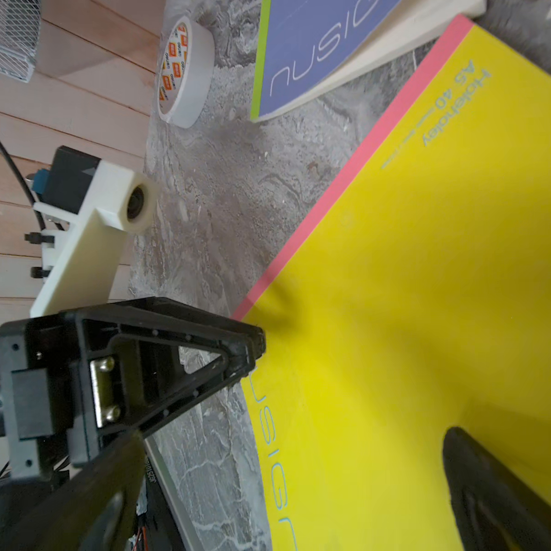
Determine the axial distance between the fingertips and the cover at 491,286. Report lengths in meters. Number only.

0.030

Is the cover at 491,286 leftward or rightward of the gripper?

right

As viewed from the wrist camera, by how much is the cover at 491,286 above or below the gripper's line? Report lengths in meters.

up 0.037

